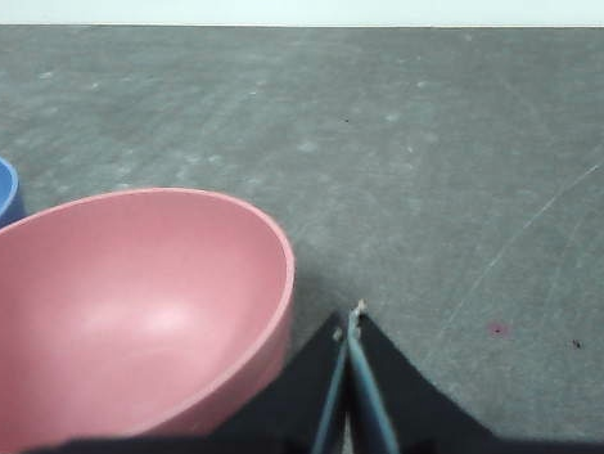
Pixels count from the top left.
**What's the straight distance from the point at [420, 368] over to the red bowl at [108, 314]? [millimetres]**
About 153 millimetres

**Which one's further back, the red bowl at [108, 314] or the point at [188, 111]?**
The point at [188, 111]

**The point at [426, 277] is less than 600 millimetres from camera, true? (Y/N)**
Y

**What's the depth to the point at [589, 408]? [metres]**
About 0.248 metres

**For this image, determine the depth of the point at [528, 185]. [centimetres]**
About 39.7 centimetres

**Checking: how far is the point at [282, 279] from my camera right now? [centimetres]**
About 23.6 centimetres

